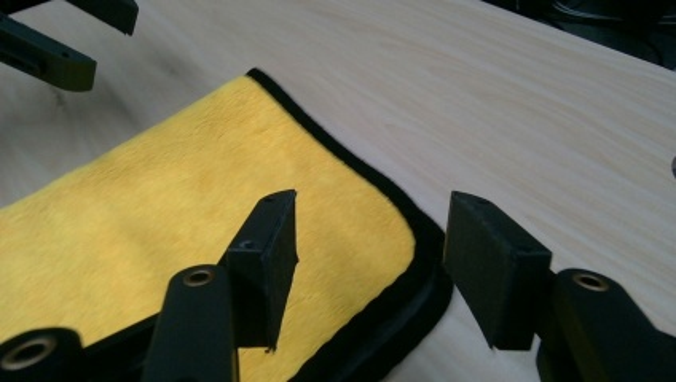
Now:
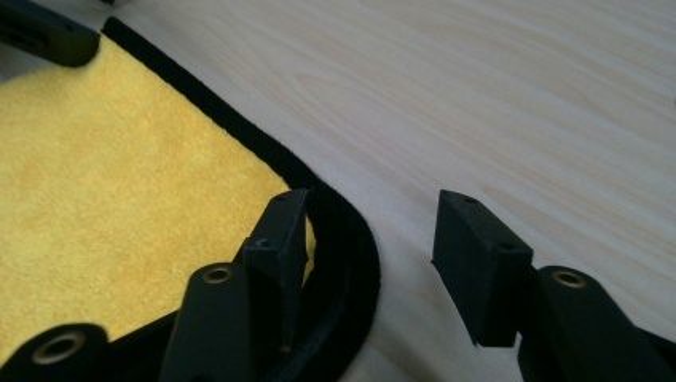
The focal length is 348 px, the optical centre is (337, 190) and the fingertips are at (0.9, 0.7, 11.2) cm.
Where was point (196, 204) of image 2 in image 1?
[325, 211]
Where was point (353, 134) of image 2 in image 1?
[431, 171]
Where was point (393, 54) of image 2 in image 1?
[457, 114]
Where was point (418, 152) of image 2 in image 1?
[479, 187]
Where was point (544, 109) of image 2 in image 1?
[572, 163]
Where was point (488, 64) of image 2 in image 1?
[530, 127]
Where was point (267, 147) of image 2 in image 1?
[372, 175]
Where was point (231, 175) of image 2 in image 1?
[350, 193]
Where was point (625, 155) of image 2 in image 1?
[632, 201]
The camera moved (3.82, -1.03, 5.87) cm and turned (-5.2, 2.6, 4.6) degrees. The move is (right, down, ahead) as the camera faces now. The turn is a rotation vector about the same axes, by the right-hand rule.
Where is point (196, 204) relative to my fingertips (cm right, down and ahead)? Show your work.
Same point in image 1: (325, 211)
Lens distortion: small
Without the rotation = (325, 211) rotated by (5.2, -2.6, -4.6) degrees = (310, 181)
Parallax in x = 310 - 196 = 114 px
Pixels from centre = 310 - 337 = -27 px
Depth = (focal length * move right - pixels from centre * move ahead) / parallax = (348 * 3.82 - (-27) * 5.87) / 114 = (1329.36 - (-158.49)) / 114 = 1487.85 / 114 = 13.1 cm
Right of the camera = (x - centre x) * depth / focal length = (196 - 337) * 13.1 / 348 = -5.3 cm
Down from the camera = (y - centre y) * depth / focal length = (204 - 190) * 13.1 / 348 = 0.5 cm
From the fingertips = (right, down, depth) - fingertips = (-5.3, 0.5, 13.1) - (0.9, 0.7, 11.2) = (-6.2, -0.2, 1.9) cm
If I closed now, would that point be between the fingertips? no
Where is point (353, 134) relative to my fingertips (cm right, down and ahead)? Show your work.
Same point in image 1: (431, 171)
Lens distortion: small
Without the rotation = (431, 171) rotated by (5.2, -2.6, -4.6) degrees = (412, 133)
Parallax in x = 412 - 353 = 59 px
Pixels from centre = 412 - 337 = 75 px
Depth = (focal length * move right - pixels from centre * move ahead) / parallax = (348 * 3.82 - 75 * 5.87) / 59 = (1329.36 - 440.25) / 59 = 889.11 / 59 = 15.1 cm
Right of the camera = (x - centre x) * depth / focal length = (353 - 337) * 15.1 / 348 = 0.7 cm
Down from the camera = (y - centre y) * depth / focal length = (134 - 190) * 15.1 / 348 = -2.4 cm
From the fingertips = (right, down, depth) - fingertips = (0.7, -2.4, 15.1) - (0.9, 0.7, 11.2) = (-0.2, -3.1, 3.9) cm
If I closed now, would that point be between the fingertips? no
